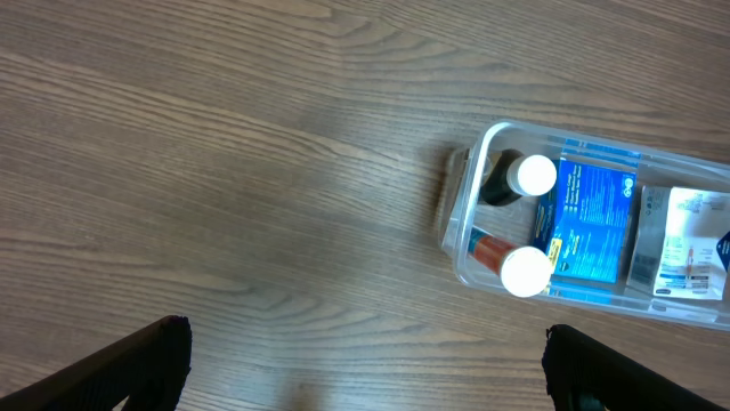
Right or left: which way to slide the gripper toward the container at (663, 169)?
Going by the photo, right.
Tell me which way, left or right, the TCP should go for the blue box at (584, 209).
My answer: right.
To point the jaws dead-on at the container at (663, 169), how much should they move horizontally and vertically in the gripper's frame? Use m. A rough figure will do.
Shift 0.26 m to the right and 0.04 m down.
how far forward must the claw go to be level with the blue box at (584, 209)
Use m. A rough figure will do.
Approximately 0.24 m.
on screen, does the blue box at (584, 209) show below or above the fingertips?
The blue box at (584, 209) appears above the fingertips in the 2D image.
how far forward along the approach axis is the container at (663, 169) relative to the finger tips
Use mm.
Close to 238 mm.
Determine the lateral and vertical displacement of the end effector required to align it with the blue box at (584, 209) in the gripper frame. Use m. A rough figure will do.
The alignment correction needed for the blue box at (584, 209) in the end effector's frame is 0.21 m to the right and 0.08 m down.
